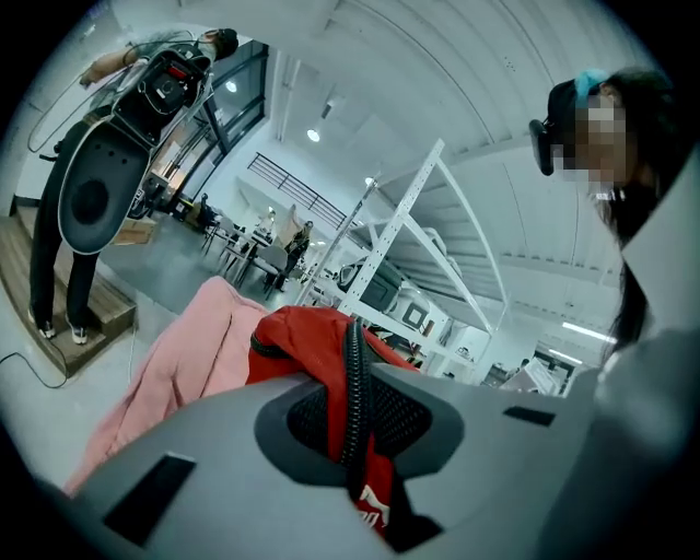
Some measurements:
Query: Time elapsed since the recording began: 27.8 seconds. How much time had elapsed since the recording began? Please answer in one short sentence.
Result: The time elapsed was 27.8 seconds.
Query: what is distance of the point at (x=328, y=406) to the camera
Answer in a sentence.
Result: The point at (x=328, y=406) is at a depth of 81 mm.
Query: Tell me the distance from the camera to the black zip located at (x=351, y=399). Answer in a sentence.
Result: The black zip located at (x=351, y=399) appears at a camera distance of 82 mm.
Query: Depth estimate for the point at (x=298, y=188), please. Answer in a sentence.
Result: The z-distance from the camera to the point at (x=298, y=188) is 4810 mm.
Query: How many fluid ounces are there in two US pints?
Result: 32 US fluid ounces.
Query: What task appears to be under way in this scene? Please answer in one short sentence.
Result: Garments appear to be being handled or sorted on a grey surface.
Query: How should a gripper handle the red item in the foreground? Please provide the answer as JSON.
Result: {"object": "red fabric item", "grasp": "pinch a fold of the soft fabric", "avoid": "catching or pulling on the zip teeth", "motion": "lift slowly and keep clear of the neighbouring garment"}
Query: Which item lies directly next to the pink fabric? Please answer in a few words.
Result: The red fabric item.
